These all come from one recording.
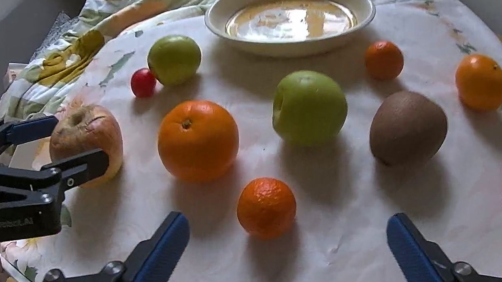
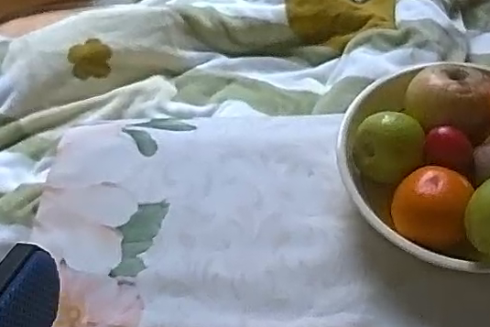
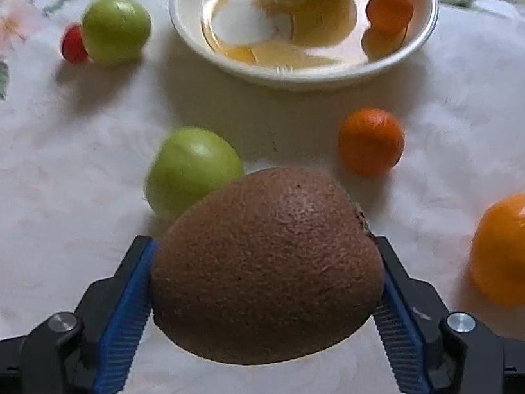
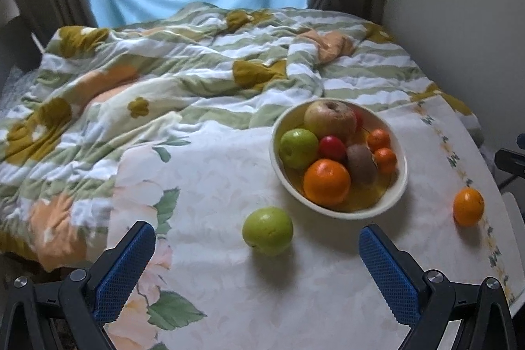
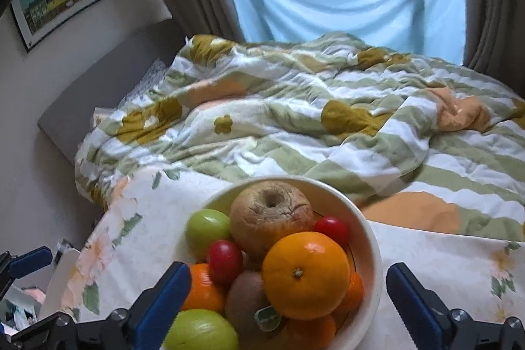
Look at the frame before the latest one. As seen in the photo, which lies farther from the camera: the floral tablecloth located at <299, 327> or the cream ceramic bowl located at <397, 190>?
the cream ceramic bowl
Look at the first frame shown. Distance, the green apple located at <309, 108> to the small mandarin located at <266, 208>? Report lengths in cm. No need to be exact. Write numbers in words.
seven centimetres
